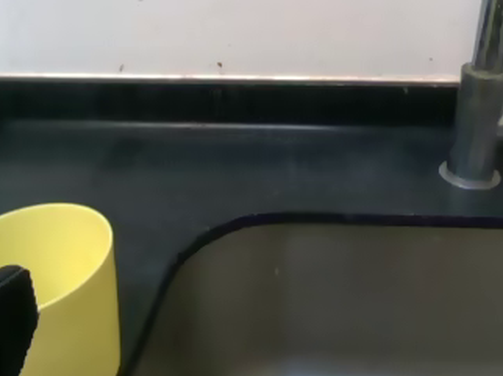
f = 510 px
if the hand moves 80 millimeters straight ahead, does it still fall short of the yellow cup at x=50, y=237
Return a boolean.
True
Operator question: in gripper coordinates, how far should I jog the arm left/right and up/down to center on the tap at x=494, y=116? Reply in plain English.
The alignment correction needed for the tap at x=494, y=116 in the gripper's own frame is 154 millimeters right and 99 millimeters down.
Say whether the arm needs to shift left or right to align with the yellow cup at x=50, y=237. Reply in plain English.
The yellow cup at x=50, y=237 is positioned to the gripper's left.
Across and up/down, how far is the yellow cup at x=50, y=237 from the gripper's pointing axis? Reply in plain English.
The sideways and vertical offset from the gripper's axis to the yellow cup at x=50, y=237 is 126 millimeters left and 104 millimeters down.
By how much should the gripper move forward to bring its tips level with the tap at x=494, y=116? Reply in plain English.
Along where the gripper points, the separation between its tips and the tap at x=494, y=116 is 275 millimeters.
